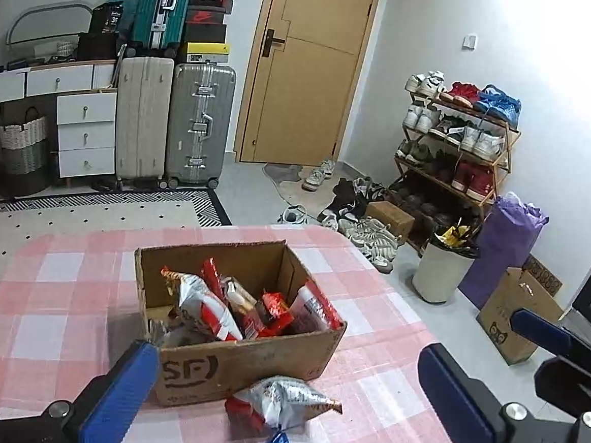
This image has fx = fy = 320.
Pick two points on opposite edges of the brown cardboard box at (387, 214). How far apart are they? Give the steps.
Real size ≈ 36.3 cm
Edge pixels: (372, 202), (409, 233)
Size in the image = √((409 - 372)² + (233 - 202)²) = 48 px
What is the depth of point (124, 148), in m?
2.017
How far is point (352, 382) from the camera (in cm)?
49.8
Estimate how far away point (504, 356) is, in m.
1.503
